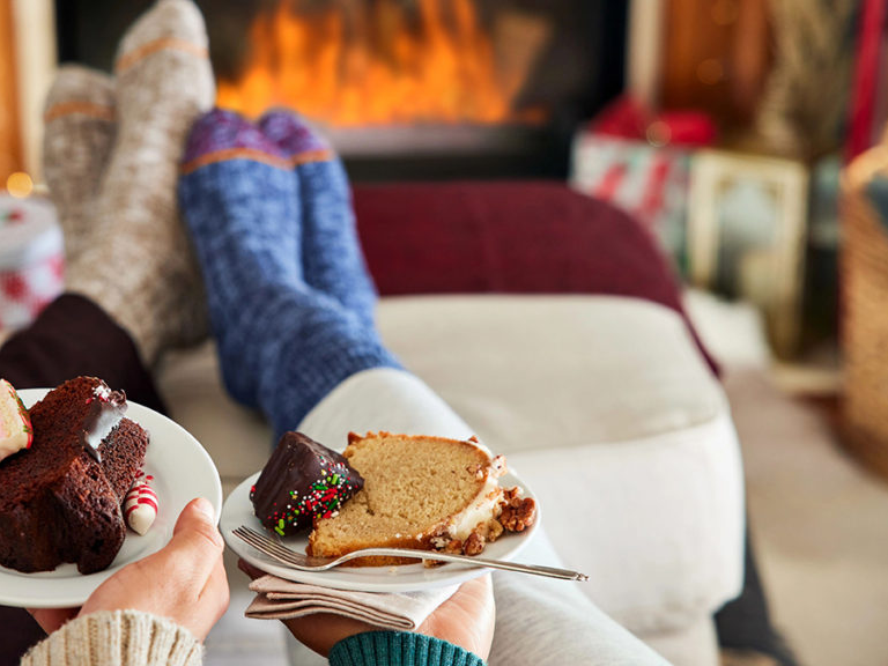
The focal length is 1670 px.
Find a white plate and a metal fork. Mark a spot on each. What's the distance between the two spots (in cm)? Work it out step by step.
White plate: at (65, 581), depth ≈ 80.3 cm
Metal fork: at (409, 554), depth ≈ 85.0 cm
Difference in the image plane ≈ 16.8 cm
Depth difference = 85.0 − 80.3 = 4.7 cm
Straight-line distance = √(difference in the image plane² + depth difference²) = √(16.8² + 4.7²) = 17.4 cm
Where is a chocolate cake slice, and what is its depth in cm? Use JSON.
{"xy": [46, 488], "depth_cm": 80.2}
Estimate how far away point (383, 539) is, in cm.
86.8
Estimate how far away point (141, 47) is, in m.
1.631
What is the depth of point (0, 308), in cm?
148.2
